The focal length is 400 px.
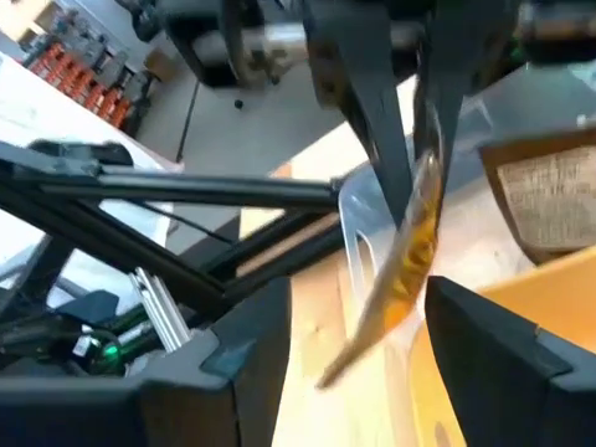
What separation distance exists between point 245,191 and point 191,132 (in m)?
3.194

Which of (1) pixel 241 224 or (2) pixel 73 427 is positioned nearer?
(2) pixel 73 427

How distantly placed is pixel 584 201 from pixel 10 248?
2002 mm

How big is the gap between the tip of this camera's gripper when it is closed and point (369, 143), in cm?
6.9

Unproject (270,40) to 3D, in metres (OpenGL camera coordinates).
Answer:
(-0.011, 0.075, -0.164)

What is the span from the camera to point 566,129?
0.496 feet

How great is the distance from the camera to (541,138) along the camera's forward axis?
158mm

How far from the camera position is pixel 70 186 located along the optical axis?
0.327 metres

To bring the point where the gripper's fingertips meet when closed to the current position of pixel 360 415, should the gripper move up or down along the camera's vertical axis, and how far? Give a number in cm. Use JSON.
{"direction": "down", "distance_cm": 12.0}

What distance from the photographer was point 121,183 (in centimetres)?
32.9

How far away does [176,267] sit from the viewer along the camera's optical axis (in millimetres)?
406

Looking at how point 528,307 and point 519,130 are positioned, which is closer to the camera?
point 528,307

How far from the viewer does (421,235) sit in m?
0.122

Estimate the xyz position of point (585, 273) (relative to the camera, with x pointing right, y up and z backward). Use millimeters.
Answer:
(129, -23, -171)

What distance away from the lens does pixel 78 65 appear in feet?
12.304

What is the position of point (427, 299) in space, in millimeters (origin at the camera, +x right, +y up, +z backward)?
(33, -19, -99)

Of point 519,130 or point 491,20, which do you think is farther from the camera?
point 519,130

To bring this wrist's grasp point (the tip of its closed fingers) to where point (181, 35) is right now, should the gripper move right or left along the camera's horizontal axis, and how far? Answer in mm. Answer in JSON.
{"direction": "left", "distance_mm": 62}

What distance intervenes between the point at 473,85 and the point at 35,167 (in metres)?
0.314

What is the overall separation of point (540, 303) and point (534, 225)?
0.038 meters

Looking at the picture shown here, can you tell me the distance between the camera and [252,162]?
2318mm

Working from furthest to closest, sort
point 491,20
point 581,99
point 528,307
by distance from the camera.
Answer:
point 581,99, point 528,307, point 491,20

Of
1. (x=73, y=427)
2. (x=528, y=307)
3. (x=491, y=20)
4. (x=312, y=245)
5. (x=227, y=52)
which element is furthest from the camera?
(x=312, y=245)

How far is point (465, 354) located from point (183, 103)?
399.9cm

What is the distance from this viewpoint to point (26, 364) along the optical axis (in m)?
0.490

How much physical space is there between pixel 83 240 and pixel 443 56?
13.27 inches

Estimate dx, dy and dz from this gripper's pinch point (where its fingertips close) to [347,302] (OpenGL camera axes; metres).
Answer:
(0.026, -0.051, -0.244)
